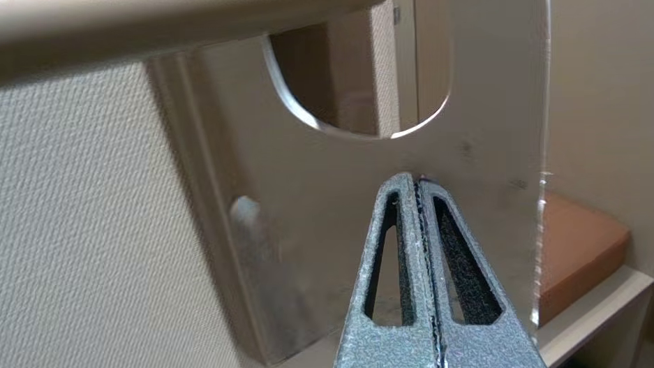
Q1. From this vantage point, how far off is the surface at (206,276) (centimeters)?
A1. 18.5

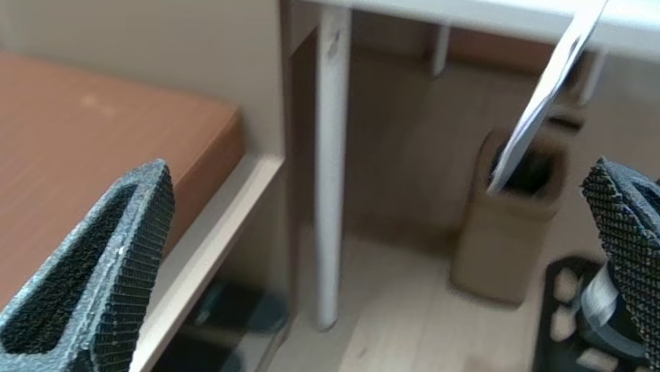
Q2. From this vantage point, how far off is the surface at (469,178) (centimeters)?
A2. 147.3

